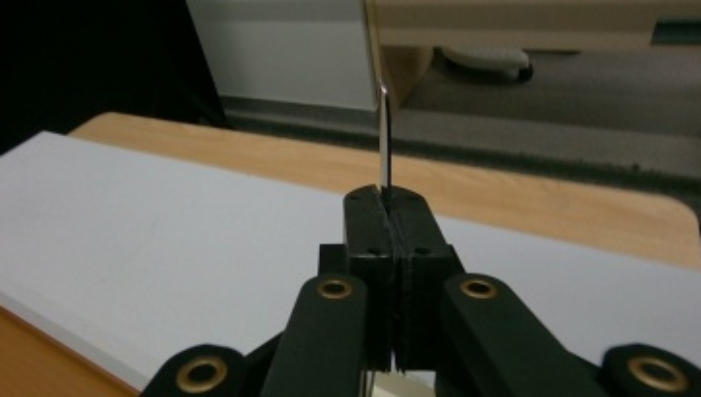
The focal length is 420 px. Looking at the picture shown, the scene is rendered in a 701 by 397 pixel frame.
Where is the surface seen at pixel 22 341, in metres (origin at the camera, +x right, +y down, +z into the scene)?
(-0.252, 0.110, 0.316)

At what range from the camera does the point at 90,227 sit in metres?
0.419

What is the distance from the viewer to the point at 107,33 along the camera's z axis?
3.870ft

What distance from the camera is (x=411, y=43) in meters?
1.368

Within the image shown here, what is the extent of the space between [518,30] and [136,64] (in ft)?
3.759

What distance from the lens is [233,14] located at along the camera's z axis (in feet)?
5.017

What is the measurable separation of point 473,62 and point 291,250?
160.8 centimetres

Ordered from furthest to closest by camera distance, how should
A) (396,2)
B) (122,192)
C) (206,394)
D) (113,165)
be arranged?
(396,2)
(113,165)
(122,192)
(206,394)

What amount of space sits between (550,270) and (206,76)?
1.471m

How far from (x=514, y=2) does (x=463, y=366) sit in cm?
128.4

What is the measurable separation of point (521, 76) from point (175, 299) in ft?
5.673

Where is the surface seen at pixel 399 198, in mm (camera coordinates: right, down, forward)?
(13, 0, 112)

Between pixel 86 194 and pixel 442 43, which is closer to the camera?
pixel 86 194

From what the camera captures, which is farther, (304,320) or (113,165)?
(113,165)

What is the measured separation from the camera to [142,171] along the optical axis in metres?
0.487

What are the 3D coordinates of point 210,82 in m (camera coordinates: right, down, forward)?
(-0.519, -0.430, 1.536)

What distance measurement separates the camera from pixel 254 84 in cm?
170.9

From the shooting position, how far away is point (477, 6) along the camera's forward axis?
119.3 centimetres

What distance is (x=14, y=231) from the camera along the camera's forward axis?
43.5 centimetres

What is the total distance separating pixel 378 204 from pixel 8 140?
1262 mm

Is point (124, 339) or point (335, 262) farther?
point (124, 339)

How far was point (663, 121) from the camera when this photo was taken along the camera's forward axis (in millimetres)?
1381

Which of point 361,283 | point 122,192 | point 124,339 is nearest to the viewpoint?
point 361,283
